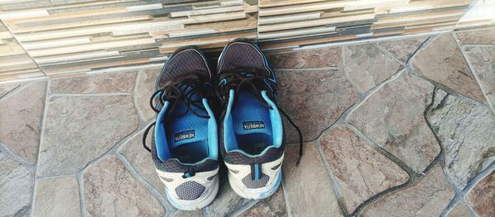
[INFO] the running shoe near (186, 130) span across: 11.5 cm
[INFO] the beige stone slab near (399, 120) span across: 16.6 cm
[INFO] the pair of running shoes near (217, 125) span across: 23.8 cm
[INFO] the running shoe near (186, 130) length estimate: 25.9 cm
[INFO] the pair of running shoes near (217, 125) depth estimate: 66.8 cm
